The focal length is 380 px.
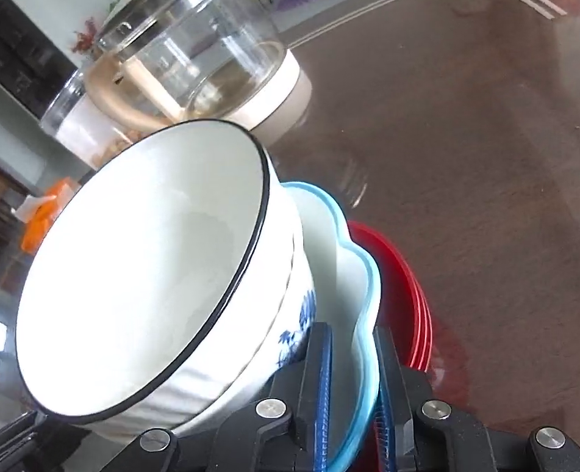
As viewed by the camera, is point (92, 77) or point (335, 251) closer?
point (335, 251)

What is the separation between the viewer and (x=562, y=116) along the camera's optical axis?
17.8 centimetres

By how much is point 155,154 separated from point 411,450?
0.137 m

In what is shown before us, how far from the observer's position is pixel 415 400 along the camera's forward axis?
78 mm

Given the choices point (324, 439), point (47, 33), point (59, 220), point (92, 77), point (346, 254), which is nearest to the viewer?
point (324, 439)

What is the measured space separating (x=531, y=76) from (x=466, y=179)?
103 mm

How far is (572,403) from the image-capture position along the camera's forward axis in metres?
0.112

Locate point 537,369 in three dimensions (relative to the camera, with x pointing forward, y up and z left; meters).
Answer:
(0.129, -0.058, -0.104)

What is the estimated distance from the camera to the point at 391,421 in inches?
2.87

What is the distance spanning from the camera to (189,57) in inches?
12.21

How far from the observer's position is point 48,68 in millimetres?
2553

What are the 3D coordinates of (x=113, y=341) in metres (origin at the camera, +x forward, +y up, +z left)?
(0.139, -0.042, 0.073)

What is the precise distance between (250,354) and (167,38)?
11.80 inches

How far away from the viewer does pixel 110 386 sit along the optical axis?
0.398 ft

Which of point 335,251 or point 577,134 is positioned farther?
point 577,134

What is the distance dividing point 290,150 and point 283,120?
49 mm

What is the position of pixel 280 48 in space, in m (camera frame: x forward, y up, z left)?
(0.340, 0.184, 0.014)

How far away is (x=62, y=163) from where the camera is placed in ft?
10.815

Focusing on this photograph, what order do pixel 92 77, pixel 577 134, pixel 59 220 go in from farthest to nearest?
pixel 92 77, pixel 577 134, pixel 59 220

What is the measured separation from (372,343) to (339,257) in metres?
0.031

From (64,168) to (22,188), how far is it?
3.881ft

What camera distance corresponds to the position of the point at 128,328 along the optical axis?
0.143 m
